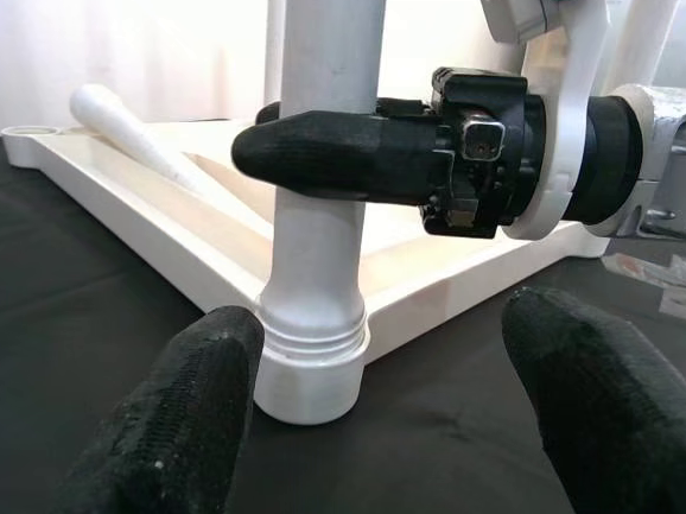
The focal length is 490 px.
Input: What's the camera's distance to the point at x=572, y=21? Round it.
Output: The depth is 15 centimeters.
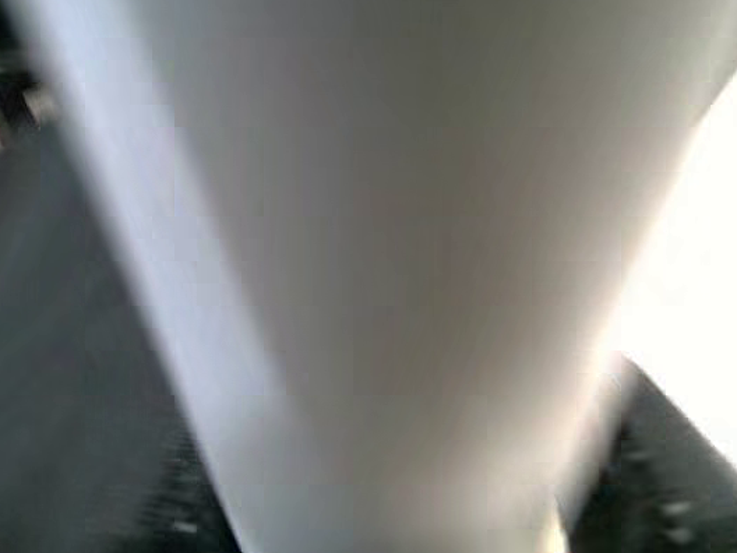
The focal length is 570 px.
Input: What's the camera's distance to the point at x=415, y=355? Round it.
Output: The depth is 5 centimeters.
